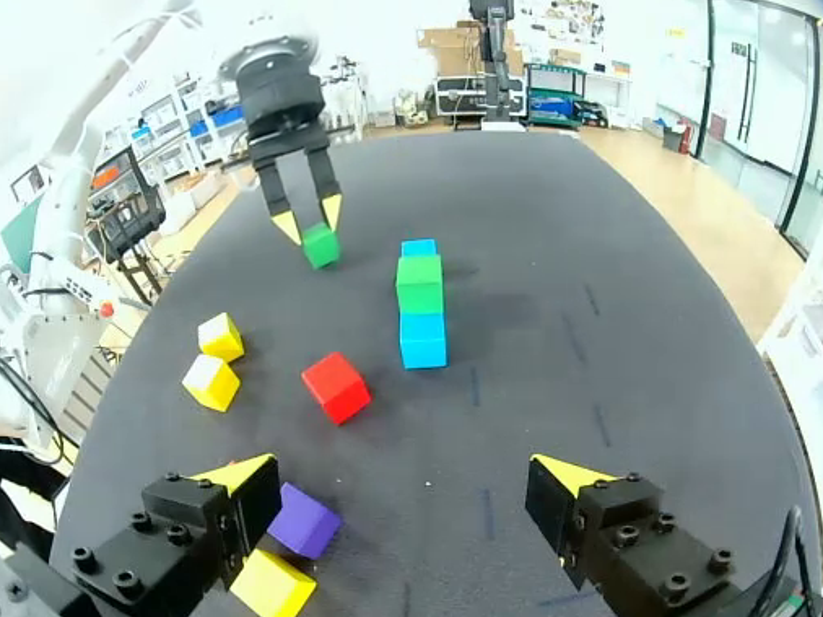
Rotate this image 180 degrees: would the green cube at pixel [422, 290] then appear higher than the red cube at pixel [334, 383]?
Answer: no
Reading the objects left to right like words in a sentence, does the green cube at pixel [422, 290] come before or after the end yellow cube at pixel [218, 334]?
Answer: after
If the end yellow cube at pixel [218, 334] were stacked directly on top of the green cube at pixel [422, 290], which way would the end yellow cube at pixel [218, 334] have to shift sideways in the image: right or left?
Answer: right
